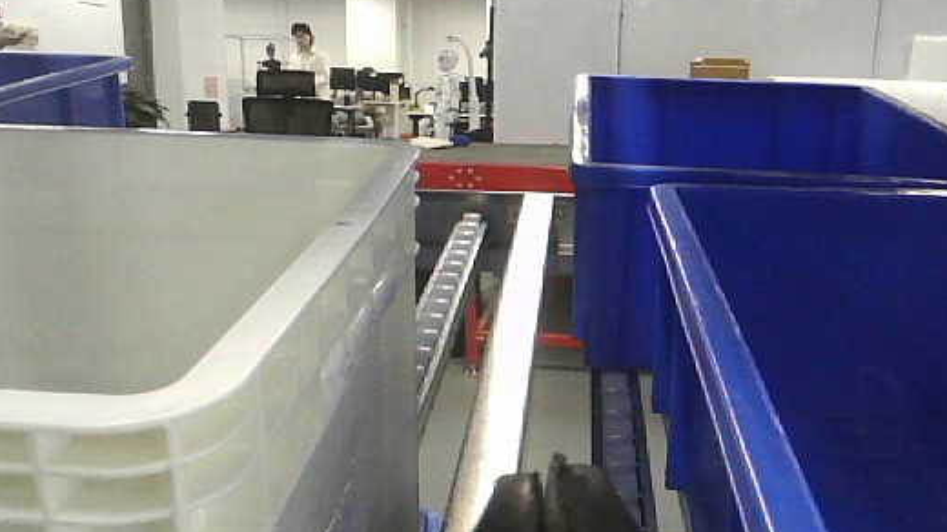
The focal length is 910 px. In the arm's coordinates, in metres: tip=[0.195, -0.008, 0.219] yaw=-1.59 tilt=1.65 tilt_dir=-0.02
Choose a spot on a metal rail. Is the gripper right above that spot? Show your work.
Metal rail: pixel (494, 439)
Where the gripper would land: (548, 515)
Offset right in the image ≈ -0.013 m
Offset up in the image ≈ 0.402 m
Image right, in the arm's axes = (cos(yaw), sin(yaw)) = (cos(-1.59), sin(-1.59)) = (-0.019, -1.000)
Image up, in the arm's axes = (-sin(yaw), cos(yaw)) = (1.000, -0.019)
Move = offset right · image right + offset up · image up = -0.013 · (-0.019, -1.000) + 0.402 · (1.000, -0.019) = (0.402, 0.005) m
Target = tip + move = (0.195, -0.008) + (0.402, 0.005) = (0.597, -0.003) m
Length of the move = √(0.402² + 0.005²) = 0.402 m
Lined up (within 0.02 m)? 0.402 ≥ 0.02, so no
